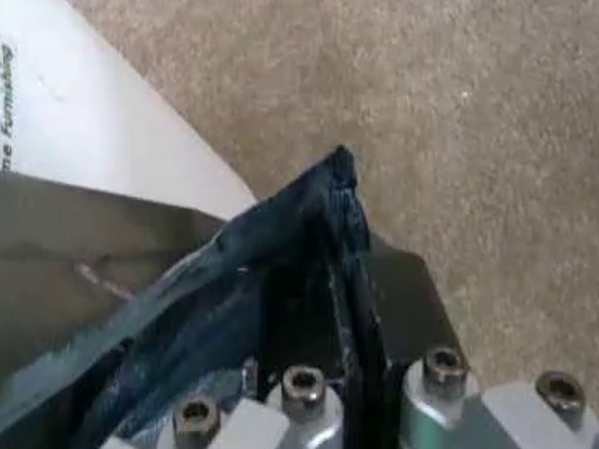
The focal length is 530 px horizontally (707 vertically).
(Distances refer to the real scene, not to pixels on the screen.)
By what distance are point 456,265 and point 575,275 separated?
0.180ft

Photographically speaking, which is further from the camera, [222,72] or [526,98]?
[222,72]

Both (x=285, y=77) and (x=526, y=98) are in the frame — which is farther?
(x=285, y=77)

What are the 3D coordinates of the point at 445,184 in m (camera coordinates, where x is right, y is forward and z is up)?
(0.079, 0.295, 0.016)

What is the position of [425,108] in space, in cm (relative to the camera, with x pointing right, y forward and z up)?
(7.1, 31.0, 5.0)

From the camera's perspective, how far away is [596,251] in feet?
0.844

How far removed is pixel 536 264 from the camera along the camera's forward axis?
0.875 feet

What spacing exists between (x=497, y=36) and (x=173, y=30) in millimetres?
239

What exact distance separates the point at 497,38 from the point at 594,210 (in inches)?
3.49

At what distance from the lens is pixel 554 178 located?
27.3 cm

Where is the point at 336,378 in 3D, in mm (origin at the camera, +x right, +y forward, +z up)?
(6, 96, -21)

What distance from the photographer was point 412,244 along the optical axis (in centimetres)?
29.5

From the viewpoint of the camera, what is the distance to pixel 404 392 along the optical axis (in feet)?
0.301

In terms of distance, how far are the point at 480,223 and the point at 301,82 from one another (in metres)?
0.135

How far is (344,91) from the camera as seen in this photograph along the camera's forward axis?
0.336 metres

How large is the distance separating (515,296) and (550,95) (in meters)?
0.082

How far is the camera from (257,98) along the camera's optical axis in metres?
0.364

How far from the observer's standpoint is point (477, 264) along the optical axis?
0.278 meters

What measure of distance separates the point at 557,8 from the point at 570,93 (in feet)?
0.124

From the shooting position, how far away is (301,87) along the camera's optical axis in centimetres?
35.0

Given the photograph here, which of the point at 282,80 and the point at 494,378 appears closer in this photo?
the point at 494,378
